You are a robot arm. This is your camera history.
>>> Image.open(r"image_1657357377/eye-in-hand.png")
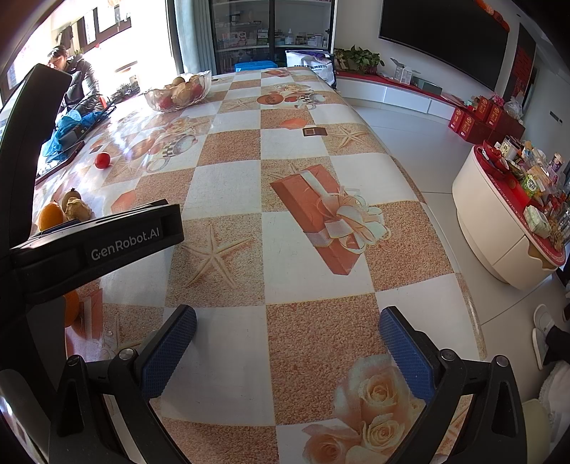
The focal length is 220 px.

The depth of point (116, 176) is 7.6 in.
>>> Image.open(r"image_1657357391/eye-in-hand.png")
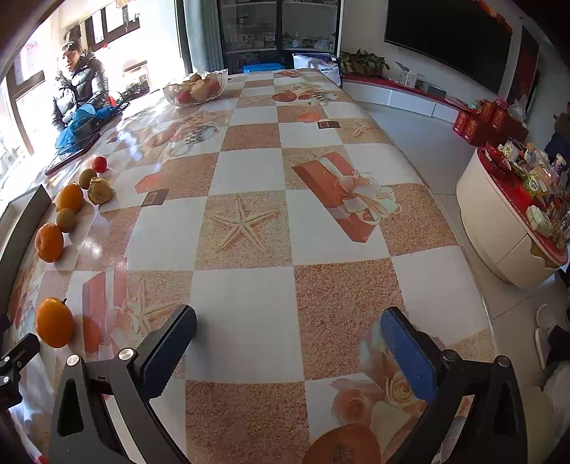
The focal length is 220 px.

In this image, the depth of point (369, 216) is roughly 5.9 in.
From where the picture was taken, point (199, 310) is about 4.4 in away.
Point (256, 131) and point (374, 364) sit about 9.7 in from each other.
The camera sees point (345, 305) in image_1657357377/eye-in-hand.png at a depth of 4.4 in.
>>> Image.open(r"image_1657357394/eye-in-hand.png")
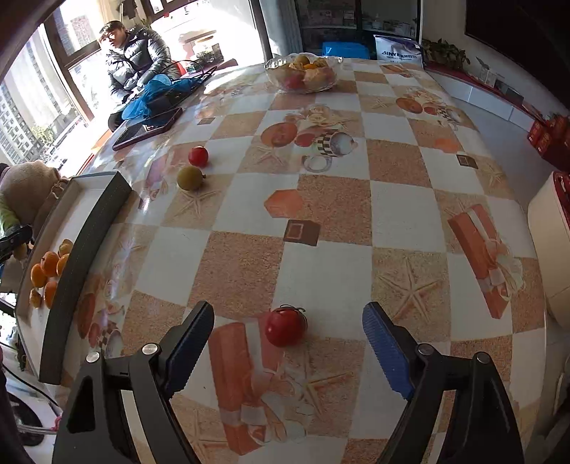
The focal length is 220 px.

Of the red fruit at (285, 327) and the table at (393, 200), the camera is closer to the red fruit.
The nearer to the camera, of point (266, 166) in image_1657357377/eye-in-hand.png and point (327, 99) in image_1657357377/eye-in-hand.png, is point (266, 166) in image_1657357377/eye-in-hand.png.
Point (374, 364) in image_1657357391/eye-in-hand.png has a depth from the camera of 3.6 in.
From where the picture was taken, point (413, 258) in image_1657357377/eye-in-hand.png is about 4.9 in away.
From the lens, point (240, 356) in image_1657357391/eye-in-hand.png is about 3.8 in away.
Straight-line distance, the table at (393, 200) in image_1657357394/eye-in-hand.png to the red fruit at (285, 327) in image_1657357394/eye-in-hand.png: 5.2 in.
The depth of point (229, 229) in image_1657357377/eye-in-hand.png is 5.7 in.
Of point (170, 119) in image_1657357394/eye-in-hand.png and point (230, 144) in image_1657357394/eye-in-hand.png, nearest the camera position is point (230, 144) in image_1657357394/eye-in-hand.png.
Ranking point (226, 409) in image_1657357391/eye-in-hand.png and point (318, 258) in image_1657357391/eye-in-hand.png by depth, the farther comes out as point (318, 258) in image_1657357391/eye-in-hand.png.
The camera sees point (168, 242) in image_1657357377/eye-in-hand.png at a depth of 3.8 in.
